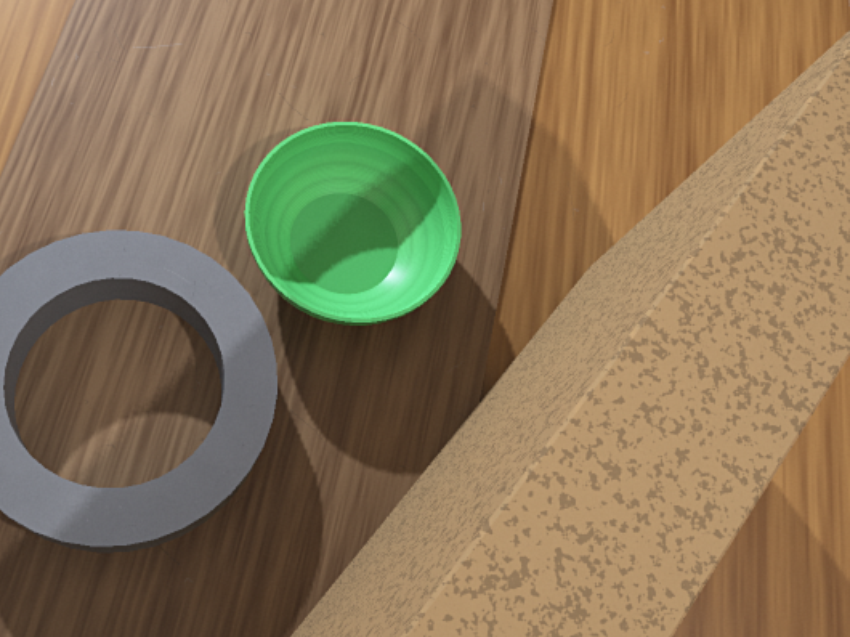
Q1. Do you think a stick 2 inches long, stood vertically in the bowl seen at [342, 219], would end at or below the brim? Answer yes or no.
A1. No

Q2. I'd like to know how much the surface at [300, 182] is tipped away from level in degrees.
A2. 39°

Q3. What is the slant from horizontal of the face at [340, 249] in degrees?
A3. 0°

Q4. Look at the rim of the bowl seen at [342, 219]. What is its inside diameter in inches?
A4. 3 inches

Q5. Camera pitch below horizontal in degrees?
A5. 67°

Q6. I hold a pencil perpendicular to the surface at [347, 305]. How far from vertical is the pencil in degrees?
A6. 38°

